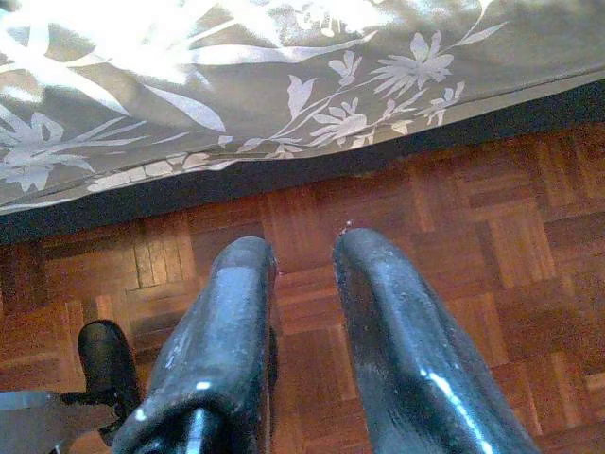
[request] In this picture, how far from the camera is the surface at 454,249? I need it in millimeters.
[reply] 719 mm
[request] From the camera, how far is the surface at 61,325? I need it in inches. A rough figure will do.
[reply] 27 in
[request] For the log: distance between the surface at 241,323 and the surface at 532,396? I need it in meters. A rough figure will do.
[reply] 0.84 m
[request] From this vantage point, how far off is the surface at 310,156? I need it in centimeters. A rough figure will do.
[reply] 49 cm
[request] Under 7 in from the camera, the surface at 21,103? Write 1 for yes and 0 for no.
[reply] 0
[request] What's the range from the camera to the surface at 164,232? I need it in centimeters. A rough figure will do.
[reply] 70 cm
